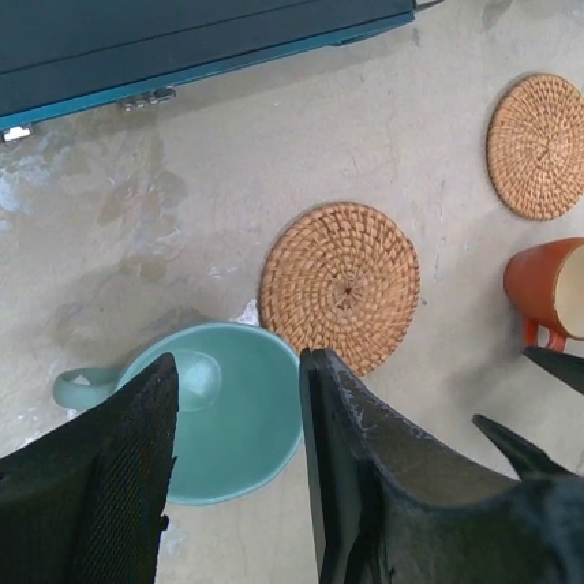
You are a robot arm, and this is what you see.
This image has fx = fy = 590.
If the robot collected items in top-down order as shown in the photo, which of the teal cup at 239,412 or the small cup at 565,277 would be collected later? the teal cup
Which sits closer to the frame's right border: the teal cup at 239,412 or the small cup at 565,277? the small cup
To crop the teal cup at 239,412 out of this picture while leaving the small cup at 565,277 in, which edge, right or left, should the crop come from? left
